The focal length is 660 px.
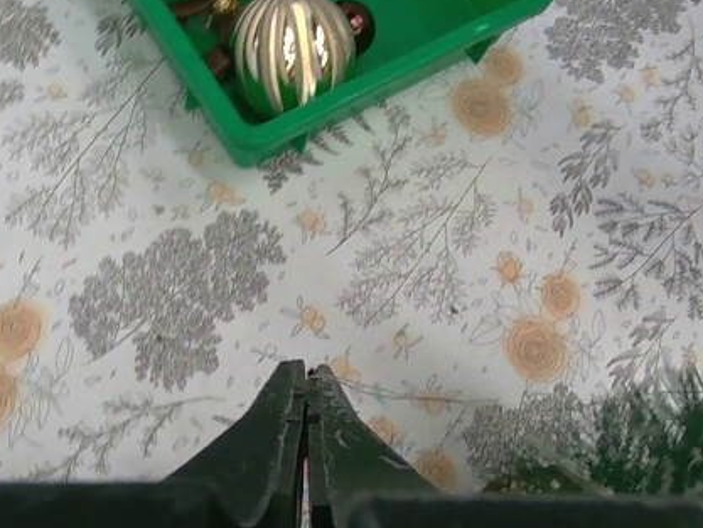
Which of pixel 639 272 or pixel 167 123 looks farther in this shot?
pixel 639 272

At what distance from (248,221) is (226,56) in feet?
0.318

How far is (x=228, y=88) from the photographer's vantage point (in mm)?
395

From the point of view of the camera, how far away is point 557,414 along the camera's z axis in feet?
1.343

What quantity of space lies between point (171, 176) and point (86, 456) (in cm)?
17.1

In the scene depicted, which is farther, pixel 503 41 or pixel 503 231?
pixel 503 41

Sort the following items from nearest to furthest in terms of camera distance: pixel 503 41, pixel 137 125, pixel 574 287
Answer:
pixel 137 125 → pixel 574 287 → pixel 503 41

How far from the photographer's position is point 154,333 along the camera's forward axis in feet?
1.204

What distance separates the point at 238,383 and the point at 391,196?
15.6 centimetres

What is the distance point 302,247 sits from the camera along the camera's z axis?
1.329 feet

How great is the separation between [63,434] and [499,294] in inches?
10.75

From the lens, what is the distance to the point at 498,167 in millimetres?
458

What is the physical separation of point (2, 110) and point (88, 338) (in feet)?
0.500

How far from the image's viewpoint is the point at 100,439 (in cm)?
34.2

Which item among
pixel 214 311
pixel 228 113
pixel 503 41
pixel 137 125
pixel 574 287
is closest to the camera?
pixel 228 113

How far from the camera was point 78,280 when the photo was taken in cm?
36.6

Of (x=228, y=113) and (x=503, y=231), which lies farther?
(x=503, y=231)

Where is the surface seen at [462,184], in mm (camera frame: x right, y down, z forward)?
(74, -52, 446)

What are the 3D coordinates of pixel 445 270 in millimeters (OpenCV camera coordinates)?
(59, 5, 423)

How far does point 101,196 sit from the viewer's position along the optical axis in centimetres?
38.5

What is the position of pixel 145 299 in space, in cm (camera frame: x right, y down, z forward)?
(-11.9, 2.0, 37.2)

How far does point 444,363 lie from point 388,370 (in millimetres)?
36

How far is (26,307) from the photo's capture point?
13.95 inches
